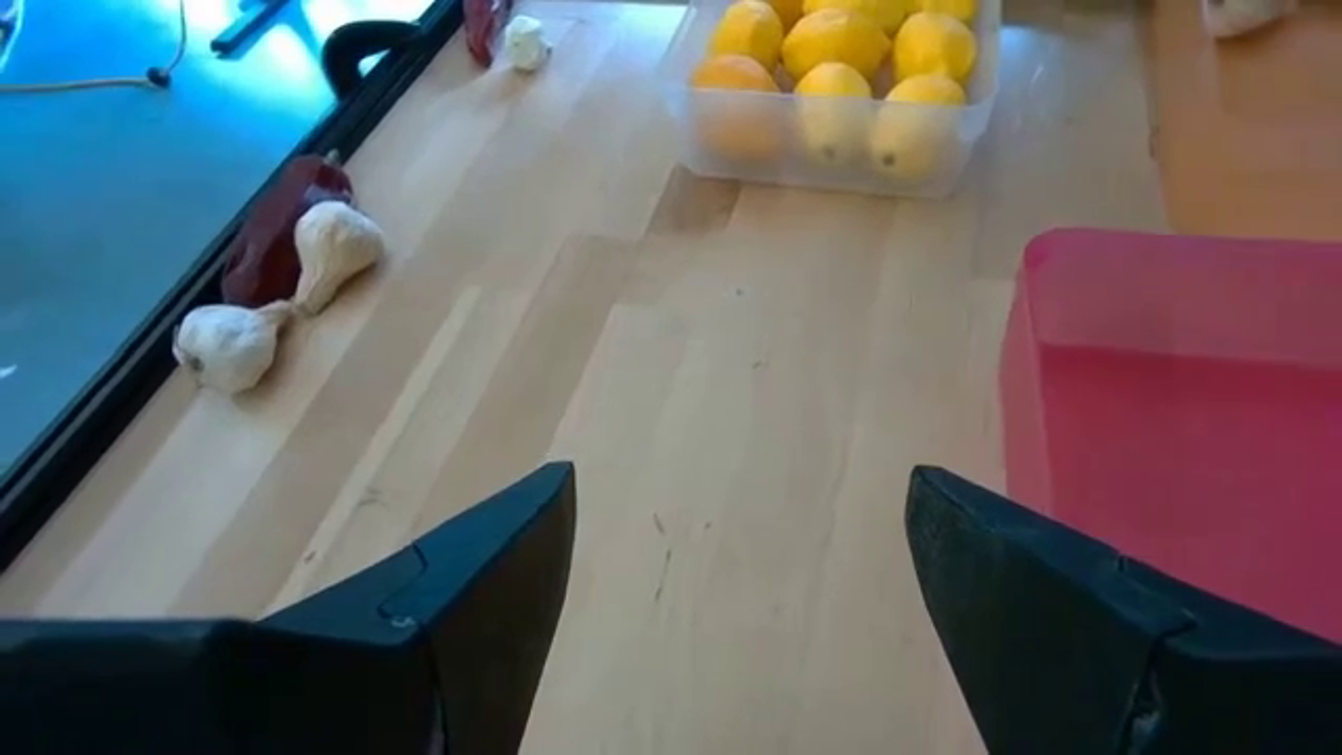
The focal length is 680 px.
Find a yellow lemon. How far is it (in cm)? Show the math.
Location: (831, 116)
Endpoints: (797, 113), (867, 113)
Apparent size = 867 - 797 = 70 px
Real size ≈ 3.7 cm
Distance from the camera = focal length * real size / apparent size = 680 * 3.7 / 70 = 35.9 cm
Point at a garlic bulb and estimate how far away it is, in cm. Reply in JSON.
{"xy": [338, 238], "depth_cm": 38.8}
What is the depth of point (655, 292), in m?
0.383
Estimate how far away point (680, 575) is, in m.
0.291
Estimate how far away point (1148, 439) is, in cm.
30.1
